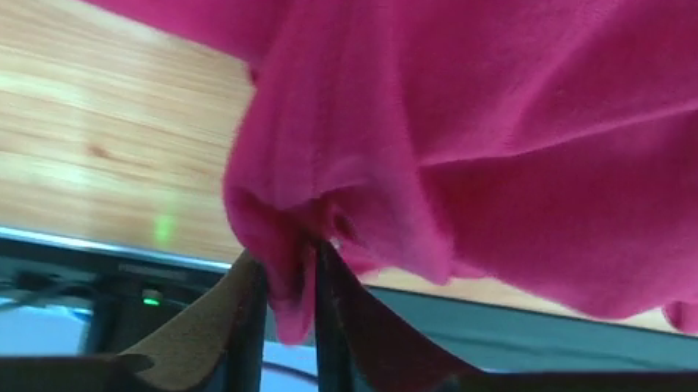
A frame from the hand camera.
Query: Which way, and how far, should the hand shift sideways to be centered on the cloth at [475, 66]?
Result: Right: 43 mm.
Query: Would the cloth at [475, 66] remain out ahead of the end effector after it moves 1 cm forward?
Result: Yep.
